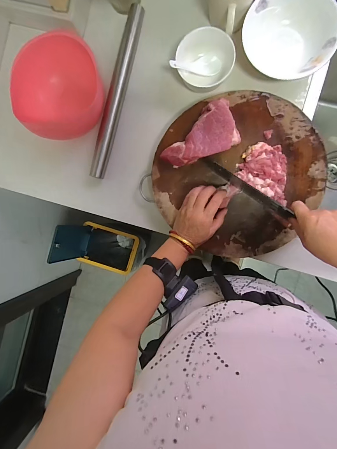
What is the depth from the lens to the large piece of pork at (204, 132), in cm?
45.5
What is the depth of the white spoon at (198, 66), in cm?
47.6
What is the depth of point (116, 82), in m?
0.497
